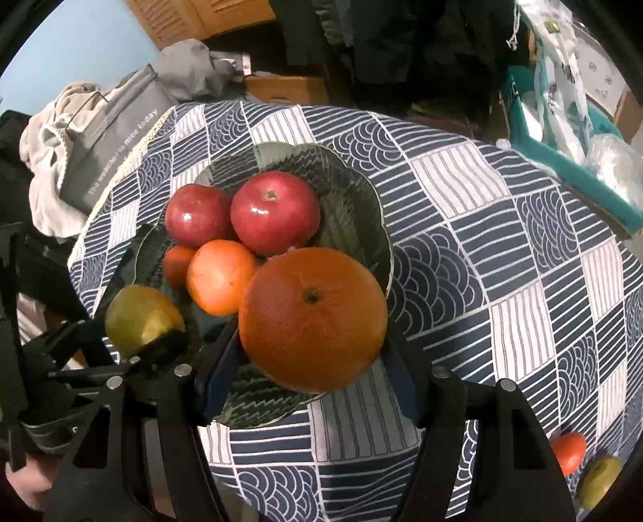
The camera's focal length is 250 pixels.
Q: Would moving the green-yellow oval fruit @ column 139, row 314 a bit to the right, as the camera sees it, bring it sideways closer to the bigger orange @ column 313, row 314?
1) no
2) yes
A: 2
Q: Along the image's horizontal, which way should someone push the bigger orange @ column 313, row 314 to move it toward the green-yellow oval fruit @ column 139, row 314, left or right?
1) right
2) left
A: 2
